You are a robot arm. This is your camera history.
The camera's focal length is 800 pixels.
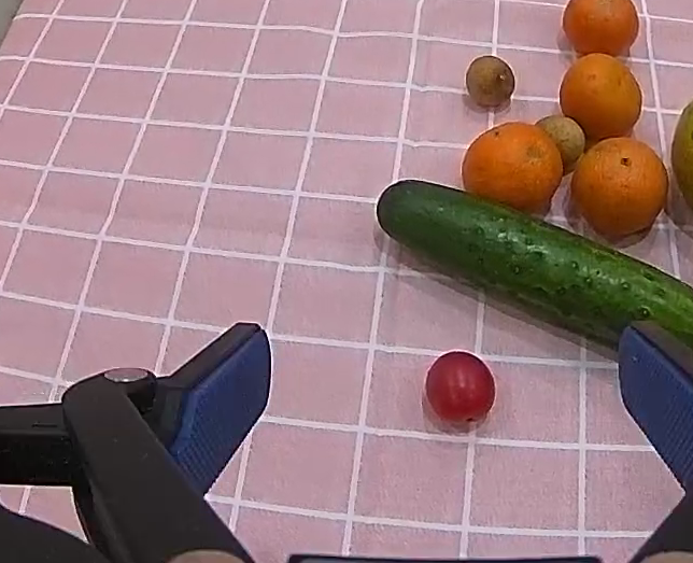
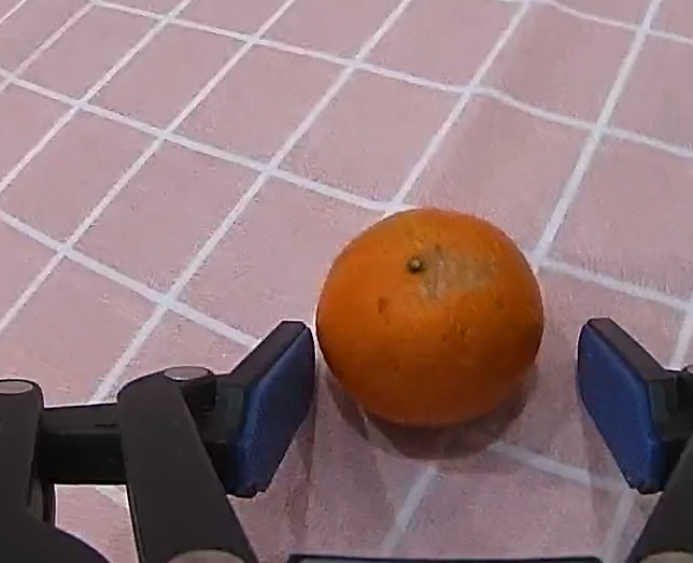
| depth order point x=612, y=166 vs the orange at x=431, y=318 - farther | Point x=612, y=166 |
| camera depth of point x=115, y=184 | 21.9 cm |
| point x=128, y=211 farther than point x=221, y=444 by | 10.3 cm |
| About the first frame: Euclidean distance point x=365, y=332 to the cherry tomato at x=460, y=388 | 5.6 cm |
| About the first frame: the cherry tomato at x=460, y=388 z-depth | 32.2 cm |
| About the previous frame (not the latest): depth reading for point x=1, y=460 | 9.3 cm |
